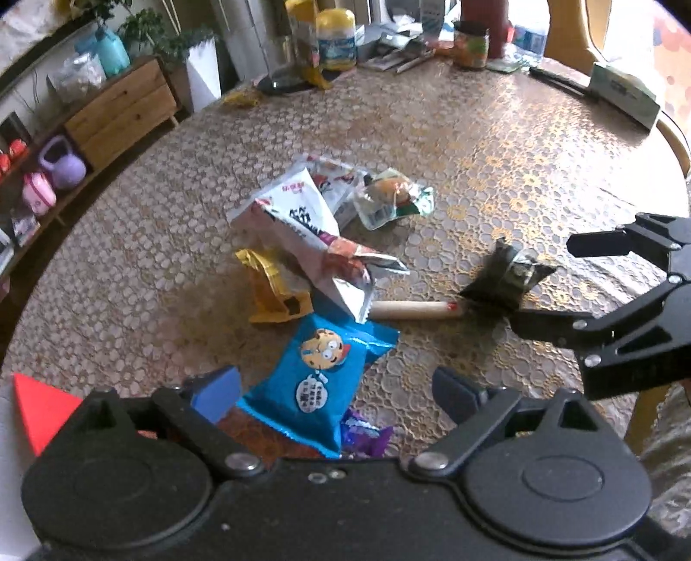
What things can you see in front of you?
I see a patterned tablecloth with several snack packets in blue, white, yellow, purple and black, plus jars and other clutter at the back, a wooden cabinet, a plant and black gripper parts.
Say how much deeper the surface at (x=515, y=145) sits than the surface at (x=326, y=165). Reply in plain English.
Roughly 45 mm farther from the camera.
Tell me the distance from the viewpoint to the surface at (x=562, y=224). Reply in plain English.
Depth: 247 mm.
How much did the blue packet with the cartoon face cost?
I can't tell from the photo.
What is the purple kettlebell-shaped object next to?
It is next to a pink object on the shelf of the wooden cabinet.
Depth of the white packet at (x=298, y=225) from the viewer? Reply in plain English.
It's 204 mm away.
